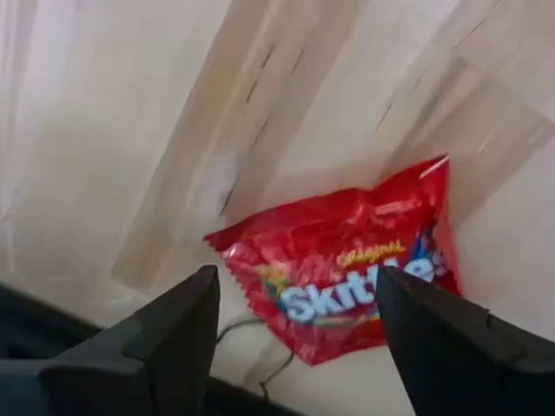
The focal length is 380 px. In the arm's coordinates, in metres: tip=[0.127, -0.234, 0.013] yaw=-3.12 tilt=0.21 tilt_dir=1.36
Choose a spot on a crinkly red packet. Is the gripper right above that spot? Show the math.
Crinkly red packet: pixel (349, 276)
Where the gripper would land: (299, 251)
Error right in the image ≈ 0.017 m
Error up in the image ≈ -0.007 m
Image right, in the arm's axes = (cos(yaw), sin(yaw)) = (cos(-3.12), sin(-3.12)) = (-1.000, -0.022)
Image up, in the arm's axes = (-sin(yaw), cos(yaw)) = (0.022, -1.000)
Move = error right × image right + error up × image up = 0.017 × (-1.000, -0.022) + (-0.007) × (0.022, -1.000) = (-0.017, 0.007) m
Target = tip + move = (0.127, -0.234) + (-0.017, 0.007) = (0.110, -0.227) m
Distance to move = √((-0.017)² + 0.007²) = 0.018 m
Lined up (within 0.02 m)? 0.018 < 0.02, so yes
